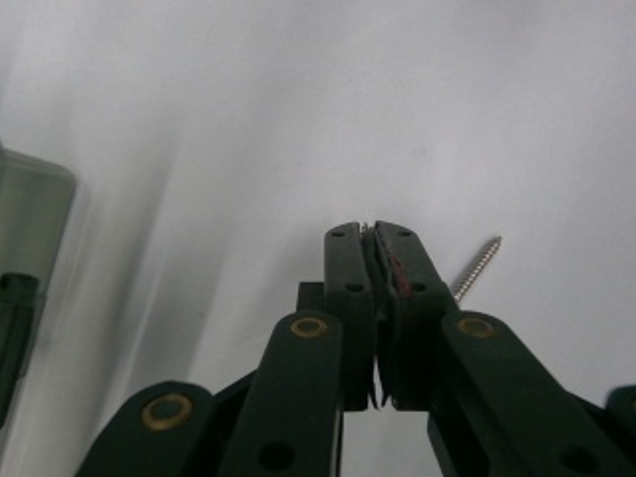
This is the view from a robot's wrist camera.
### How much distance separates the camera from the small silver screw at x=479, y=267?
The small silver screw at x=479, y=267 sits about 11.7 cm away.

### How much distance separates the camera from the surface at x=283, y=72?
The surface at x=283, y=72 sits about 11.7 cm away.

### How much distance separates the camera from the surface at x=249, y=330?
The surface at x=249, y=330 sits about 11.8 cm away.

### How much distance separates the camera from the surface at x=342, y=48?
The surface at x=342, y=48 sits about 11.7 cm away.

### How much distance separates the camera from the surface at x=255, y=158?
The surface at x=255, y=158 sits about 11.7 cm away.

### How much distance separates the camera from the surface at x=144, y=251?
The surface at x=144, y=251 sits about 11.7 cm away.

